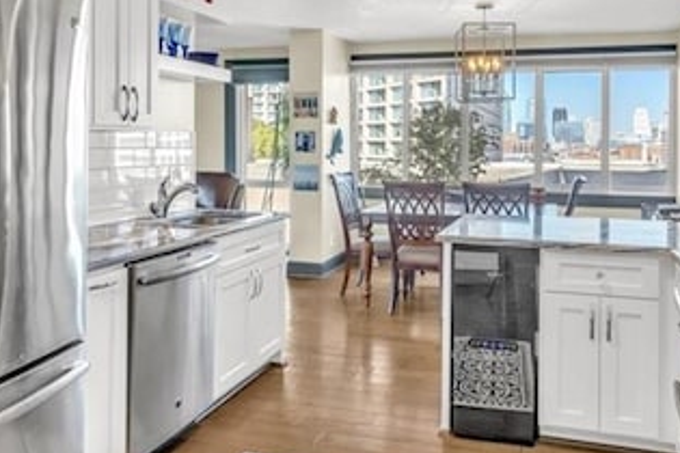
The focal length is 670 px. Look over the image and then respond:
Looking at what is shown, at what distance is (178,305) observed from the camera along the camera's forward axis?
9.66 ft

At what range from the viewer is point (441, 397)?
332cm

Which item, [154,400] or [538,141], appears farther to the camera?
[538,141]

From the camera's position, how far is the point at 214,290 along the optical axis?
3.27m

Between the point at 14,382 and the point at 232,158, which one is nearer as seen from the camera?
the point at 14,382

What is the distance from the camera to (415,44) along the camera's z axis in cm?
677

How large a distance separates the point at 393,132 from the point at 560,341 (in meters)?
4.47

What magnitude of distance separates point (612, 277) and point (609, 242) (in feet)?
0.48

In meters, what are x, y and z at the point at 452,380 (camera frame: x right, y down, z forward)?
(0.52, 0.69, 3.14)

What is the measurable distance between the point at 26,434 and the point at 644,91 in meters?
6.10

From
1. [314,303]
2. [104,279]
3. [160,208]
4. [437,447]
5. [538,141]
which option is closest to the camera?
[104,279]

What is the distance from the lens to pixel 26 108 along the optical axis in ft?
6.01

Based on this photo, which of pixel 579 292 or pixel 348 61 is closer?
pixel 579 292

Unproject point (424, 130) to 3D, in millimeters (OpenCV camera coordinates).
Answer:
(905, -1039, 7016)

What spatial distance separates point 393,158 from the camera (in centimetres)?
719

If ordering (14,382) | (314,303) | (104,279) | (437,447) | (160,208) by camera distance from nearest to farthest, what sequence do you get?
(14,382) < (104,279) < (437,447) < (160,208) < (314,303)

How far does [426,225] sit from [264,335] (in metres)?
1.90

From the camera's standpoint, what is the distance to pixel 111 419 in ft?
8.64

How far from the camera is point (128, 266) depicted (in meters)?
2.64

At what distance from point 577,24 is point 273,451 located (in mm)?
4736

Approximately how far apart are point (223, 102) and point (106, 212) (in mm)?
4142

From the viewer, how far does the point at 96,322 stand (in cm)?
249

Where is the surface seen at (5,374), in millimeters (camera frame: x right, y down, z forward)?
(-888, 383, 1883)
